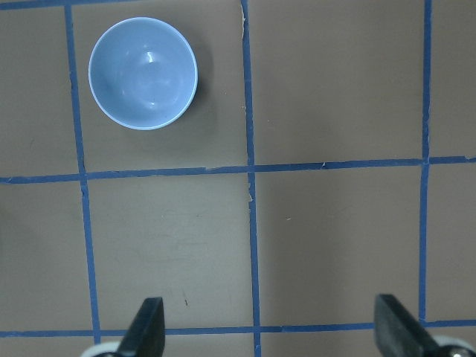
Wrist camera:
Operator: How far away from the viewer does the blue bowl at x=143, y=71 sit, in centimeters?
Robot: 46.5 cm
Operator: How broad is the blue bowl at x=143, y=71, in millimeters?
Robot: 134 mm
